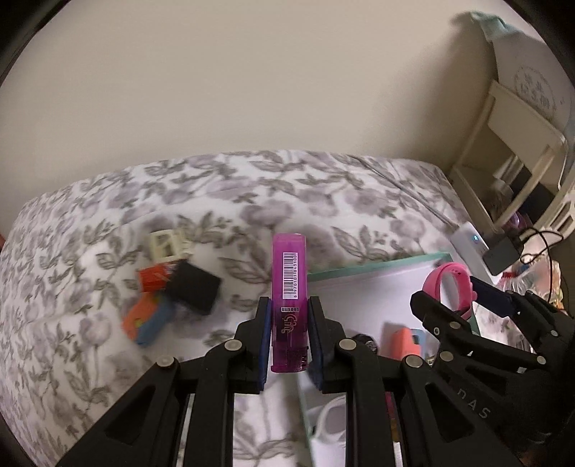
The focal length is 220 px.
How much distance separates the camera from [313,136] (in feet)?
1.243

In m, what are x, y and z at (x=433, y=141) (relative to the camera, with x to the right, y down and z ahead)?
(0.338, -0.243, 0.383)

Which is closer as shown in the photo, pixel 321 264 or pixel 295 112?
pixel 321 264

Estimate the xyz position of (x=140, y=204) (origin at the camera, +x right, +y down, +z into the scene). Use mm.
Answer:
(-237, -69, 299)

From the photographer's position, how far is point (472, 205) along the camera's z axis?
1.225 ft

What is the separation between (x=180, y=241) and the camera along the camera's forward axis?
243 mm

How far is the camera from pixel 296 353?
0.364 feet

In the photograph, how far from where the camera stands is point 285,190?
1.050ft

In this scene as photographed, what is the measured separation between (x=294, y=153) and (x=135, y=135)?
32.0cm

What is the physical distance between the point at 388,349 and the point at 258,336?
0.183 meters

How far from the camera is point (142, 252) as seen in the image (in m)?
0.253

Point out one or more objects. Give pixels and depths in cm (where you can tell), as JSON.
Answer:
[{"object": "cream block", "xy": [167, 244], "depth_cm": 23.5}, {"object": "cream shelf", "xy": [517, 158]}, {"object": "black block", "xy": [194, 287], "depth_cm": 19.7}, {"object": "purple lighter", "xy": [289, 287], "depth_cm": 11.7}, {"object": "orange box", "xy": [154, 278], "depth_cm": 19.5}, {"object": "teal-rimmed white tray", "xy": [377, 267], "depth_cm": 23.1}]

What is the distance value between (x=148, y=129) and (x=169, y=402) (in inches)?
17.56

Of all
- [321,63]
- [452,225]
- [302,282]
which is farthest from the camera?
[452,225]

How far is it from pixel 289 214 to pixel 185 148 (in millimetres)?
256

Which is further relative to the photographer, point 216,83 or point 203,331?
point 216,83

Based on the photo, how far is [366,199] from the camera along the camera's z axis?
0.317m

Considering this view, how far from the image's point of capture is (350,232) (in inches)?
11.25
